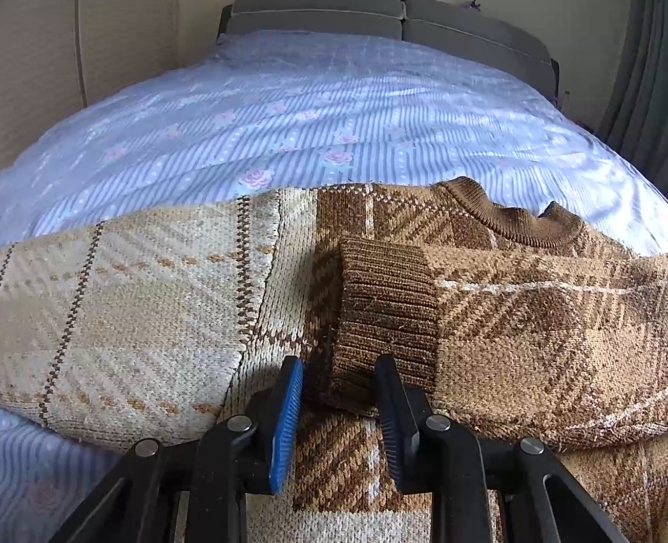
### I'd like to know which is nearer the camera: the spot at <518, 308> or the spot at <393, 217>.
the spot at <518, 308>

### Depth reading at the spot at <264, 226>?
16.8 cm

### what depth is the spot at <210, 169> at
22.0 cm

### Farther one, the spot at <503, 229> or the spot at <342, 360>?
the spot at <503, 229>

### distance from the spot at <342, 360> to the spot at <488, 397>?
6.4 cm

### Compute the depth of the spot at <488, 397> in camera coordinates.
11.3 cm

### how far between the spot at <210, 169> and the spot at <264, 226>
9.4 cm

